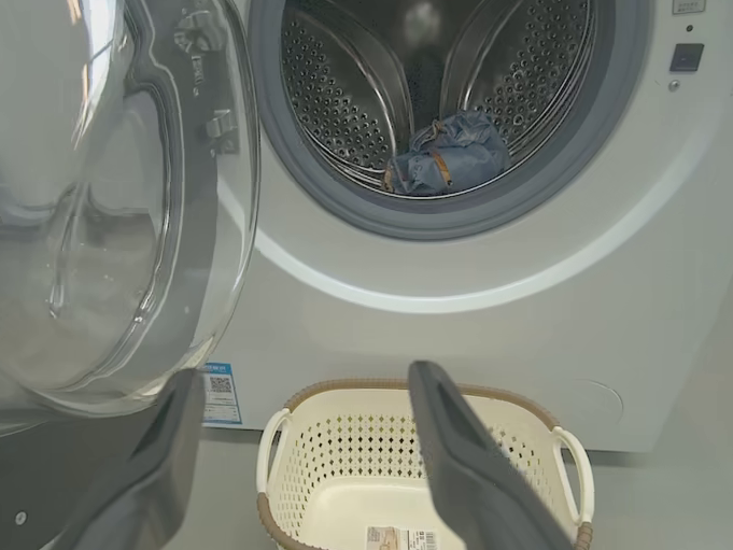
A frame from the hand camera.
camera to the white washing machine near 682,262 distance pls
Use metres. Tell me briefly.
Somewhere near 0.54 meters.

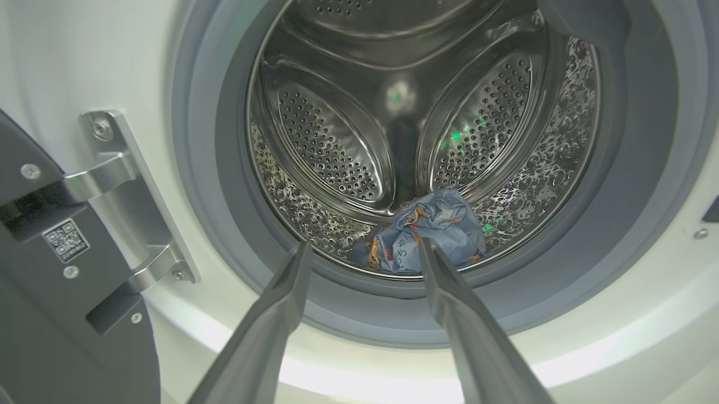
camera to the surface at 367,248 distance pls
Use metres. Tell me briefly.
Somewhere near 0.35 meters.

